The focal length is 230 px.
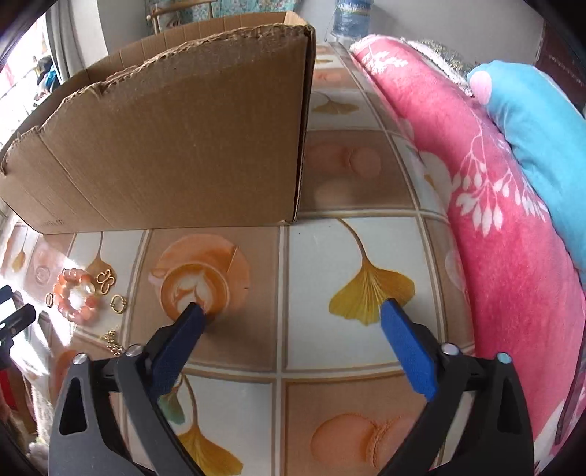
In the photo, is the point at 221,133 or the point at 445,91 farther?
the point at 445,91

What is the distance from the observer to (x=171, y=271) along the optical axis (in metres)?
0.128

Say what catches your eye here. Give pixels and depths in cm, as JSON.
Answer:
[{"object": "clover-shaped charm", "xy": [105, 281], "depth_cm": 12.0}]

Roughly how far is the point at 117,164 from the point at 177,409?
13.4 cm

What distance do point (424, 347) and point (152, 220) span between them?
0.168 metres

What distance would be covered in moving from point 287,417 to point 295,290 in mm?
72

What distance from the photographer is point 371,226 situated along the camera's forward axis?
0.141 m

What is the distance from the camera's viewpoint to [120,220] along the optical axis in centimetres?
12.9

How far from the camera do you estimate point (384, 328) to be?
106mm

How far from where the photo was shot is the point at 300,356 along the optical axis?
107 mm

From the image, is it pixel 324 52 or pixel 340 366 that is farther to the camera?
pixel 324 52

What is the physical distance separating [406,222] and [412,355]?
0.095m

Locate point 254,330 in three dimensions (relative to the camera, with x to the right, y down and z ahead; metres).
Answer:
(-0.019, 0.047, 0.114)

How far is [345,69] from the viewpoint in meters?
0.281

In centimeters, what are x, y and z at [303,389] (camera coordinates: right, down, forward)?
(0.7, 7.6, 9.9)

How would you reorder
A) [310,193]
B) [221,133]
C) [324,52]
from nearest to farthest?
[221,133] → [310,193] → [324,52]

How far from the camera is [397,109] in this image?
0.893ft

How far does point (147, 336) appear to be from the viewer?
0.351 feet
